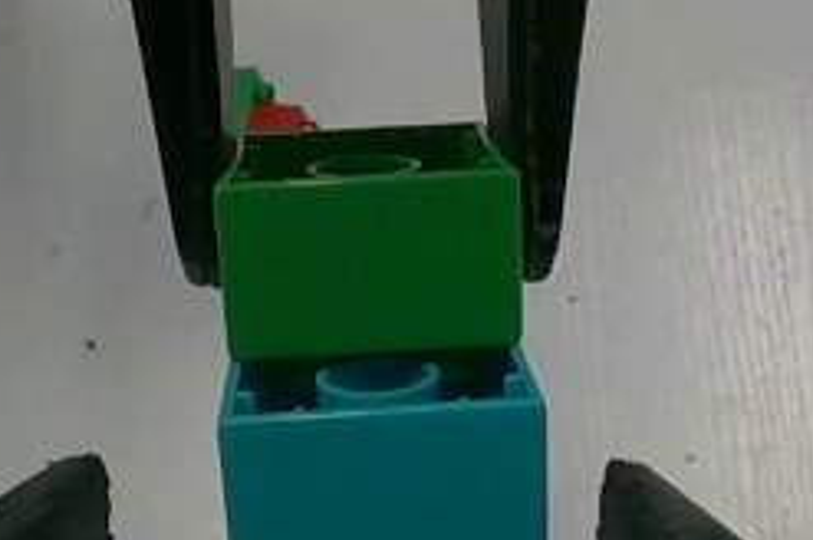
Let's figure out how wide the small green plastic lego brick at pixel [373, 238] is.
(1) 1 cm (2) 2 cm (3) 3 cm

(3) 3 cm

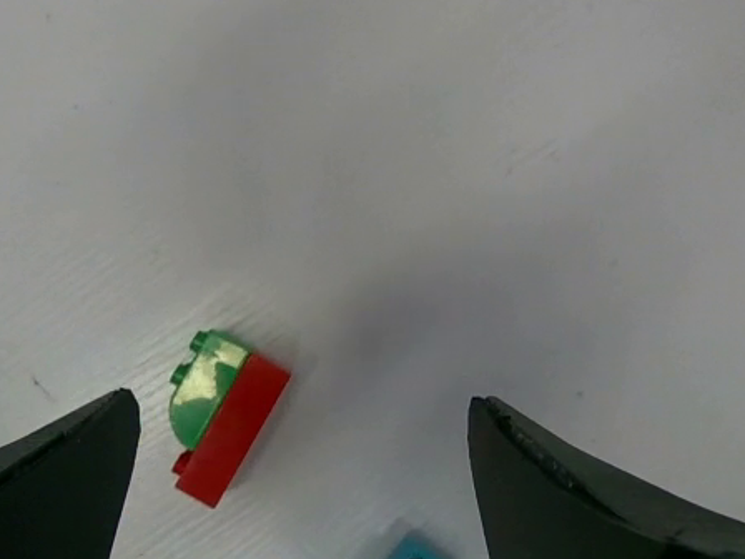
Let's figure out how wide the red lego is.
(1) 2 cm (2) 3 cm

(1) 2 cm

